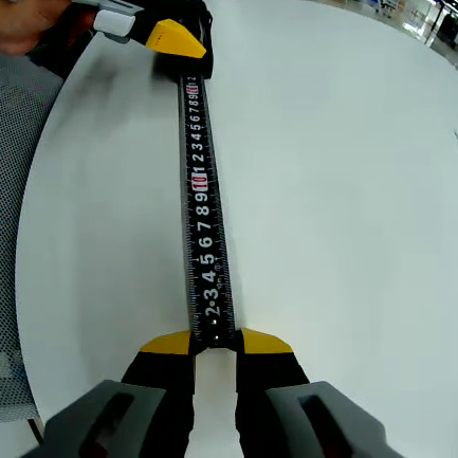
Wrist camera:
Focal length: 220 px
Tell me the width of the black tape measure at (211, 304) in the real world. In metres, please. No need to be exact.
0.02m
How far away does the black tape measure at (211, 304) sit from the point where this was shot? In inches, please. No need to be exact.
4in
